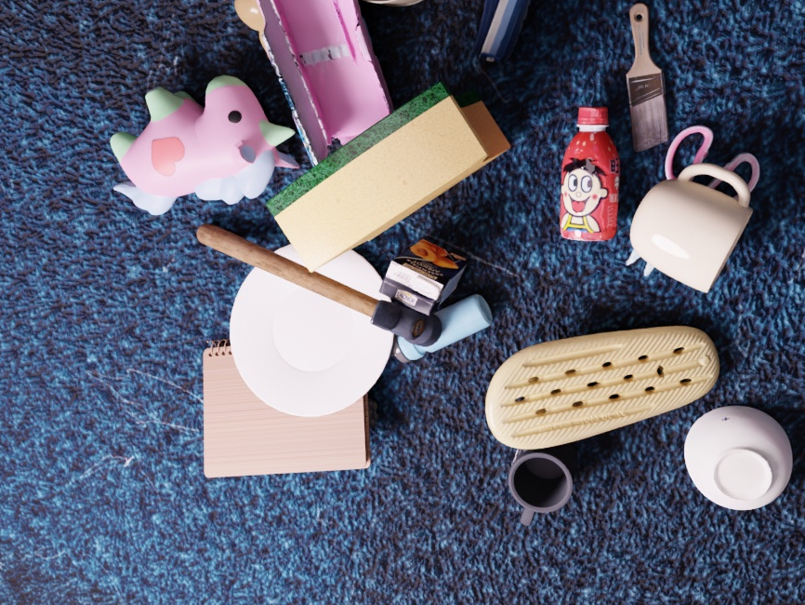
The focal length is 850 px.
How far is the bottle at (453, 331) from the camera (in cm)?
99.0
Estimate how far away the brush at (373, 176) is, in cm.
85.2
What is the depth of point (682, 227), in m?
0.808
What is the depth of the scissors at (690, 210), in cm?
90.7
